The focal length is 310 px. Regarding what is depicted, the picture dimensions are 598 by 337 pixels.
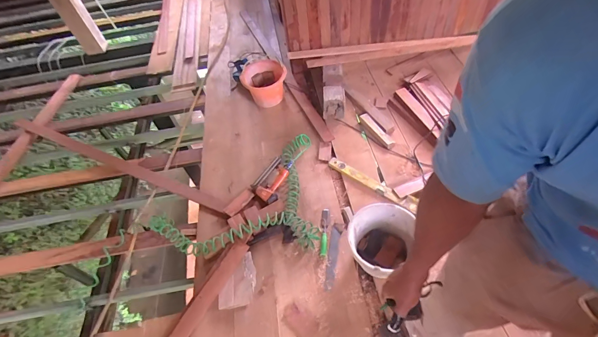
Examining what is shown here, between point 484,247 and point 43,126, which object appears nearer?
point 484,247

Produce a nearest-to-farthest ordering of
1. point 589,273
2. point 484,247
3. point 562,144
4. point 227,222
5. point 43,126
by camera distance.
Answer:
point 562,144, point 589,273, point 484,247, point 227,222, point 43,126

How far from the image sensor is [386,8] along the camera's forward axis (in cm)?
179.4

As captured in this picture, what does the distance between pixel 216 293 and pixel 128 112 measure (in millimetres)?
1172

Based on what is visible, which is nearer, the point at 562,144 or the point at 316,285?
the point at 562,144

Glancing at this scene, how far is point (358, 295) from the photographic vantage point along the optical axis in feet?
4.004

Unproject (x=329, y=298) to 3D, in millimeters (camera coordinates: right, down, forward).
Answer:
(122, 514, 1217)

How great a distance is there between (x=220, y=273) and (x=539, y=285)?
1066 millimetres

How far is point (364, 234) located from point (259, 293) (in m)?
0.493

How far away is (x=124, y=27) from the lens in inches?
93.49

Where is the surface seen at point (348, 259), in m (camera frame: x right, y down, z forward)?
(0.209, 0.382, 1.291)

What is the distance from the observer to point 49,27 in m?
2.094

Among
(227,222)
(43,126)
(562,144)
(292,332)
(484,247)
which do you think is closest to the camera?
(562,144)

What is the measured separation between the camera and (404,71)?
74.09 inches

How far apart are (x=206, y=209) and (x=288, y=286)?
540 millimetres

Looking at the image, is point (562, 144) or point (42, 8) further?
point (42, 8)

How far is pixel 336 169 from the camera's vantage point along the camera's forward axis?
5.201ft

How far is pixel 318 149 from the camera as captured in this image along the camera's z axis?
65.14 inches

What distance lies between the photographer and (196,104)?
201.0 cm

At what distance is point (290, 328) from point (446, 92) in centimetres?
142.4

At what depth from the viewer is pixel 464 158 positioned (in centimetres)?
33.3

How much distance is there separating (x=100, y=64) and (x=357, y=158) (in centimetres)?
181.2

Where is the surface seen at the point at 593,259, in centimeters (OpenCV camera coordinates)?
(36.8, 11.4, 38.5)
